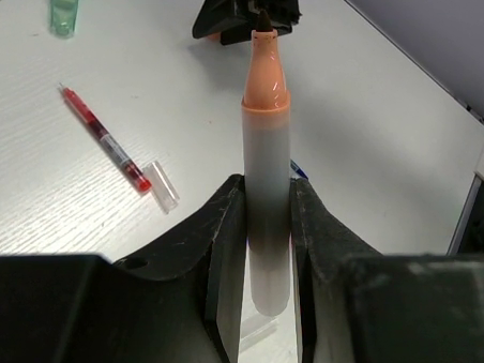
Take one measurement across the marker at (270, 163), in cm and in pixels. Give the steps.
True size ≈ 1.3 cm
Opposite edges: (244, 163), (289, 163)
Apparent size = 289 - 244 = 45 px
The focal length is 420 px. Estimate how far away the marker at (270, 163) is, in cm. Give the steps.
Distance = focal length · true size / apparent size = 420 · 1.3 / 45 = 12.1 cm
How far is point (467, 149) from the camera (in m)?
0.615
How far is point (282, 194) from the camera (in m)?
0.127
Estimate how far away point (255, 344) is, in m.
0.318
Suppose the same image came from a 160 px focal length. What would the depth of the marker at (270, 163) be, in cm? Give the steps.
Distance = focal length · true size / apparent size = 160 · 1.3 / 45 = 4.6 cm
